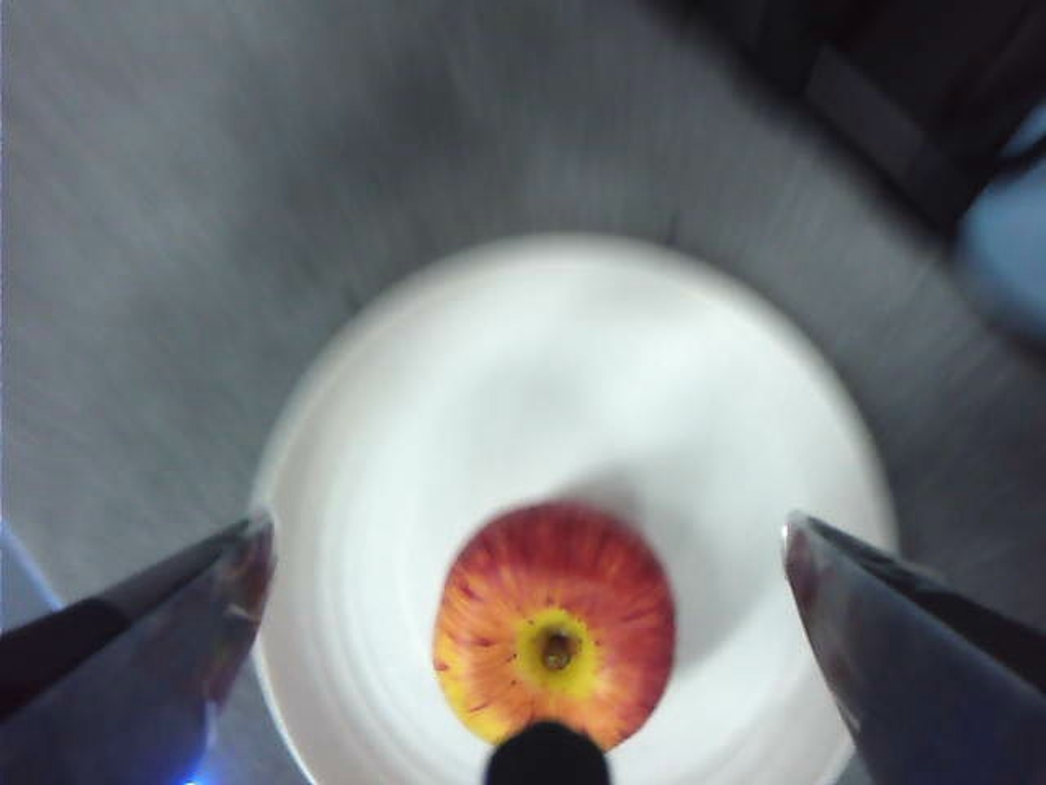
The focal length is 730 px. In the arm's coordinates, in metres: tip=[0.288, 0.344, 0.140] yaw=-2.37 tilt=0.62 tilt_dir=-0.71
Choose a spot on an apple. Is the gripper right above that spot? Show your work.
Apple: pixel (556, 638)
Where the gripper would land: (547, 545)
Gap right in the image ≈ 0.003 m
Gap up in the image ≈ -0.023 m
Image right, in the arm's axes = (cos(yaw), sin(yaw)) = (cos(-2.37), sin(-2.37)) = (-0.717, -0.697)
Image up, in the arm's axes = (-sin(yaw), cos(yaw)) = (0.697, -0.717)
Move = gap right * image right + gap up * image up = 0.003 * (-0.717, -0.697) + (-0.023) * (0.697, -0.717) = (-0.018, 0.014) m
Goal = tip + move = (0.288, 0.344) + (-0.018, 0.014) = (0.270, 0.358) m
Distance to move = sqrt((-0.018)^2 + 0.014^2) = 0.023 m
Lined up (within 0.02 m)? 0.023 >= 0.02, so no
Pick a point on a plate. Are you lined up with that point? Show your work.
Plate: pixel (491, 409)
Where the gripper would land: (547, 545)
Gap right in the image ≈ -0.020 m
Gap up in the image ≈ 0.048 m
Image right, in the arm's axes = (cos(yaw), sin(yaw)) = (cos(-2.37), sin(-2.37)) = (-0.717, -0.697)
Image up, in the arm's axes = (-sin(yaw), cos(yaw)) = (0.697, -0.717)
Move = gap right * image right + gap up * image up = -0.020 * (-0.717, -0.697) + 0.048 * (0.697, -0.717) = (0.048, -0.020) m
Goal = tip + move = (0.288, 0.344) + (0.048, -0.020) = (0.336, 0.324) m
Distance to move = sqrt(0.048^2 + (-0.020)^2) = 0.052 m
Lined up (within 0.02 m)? 0.052 >= 0.02, so no
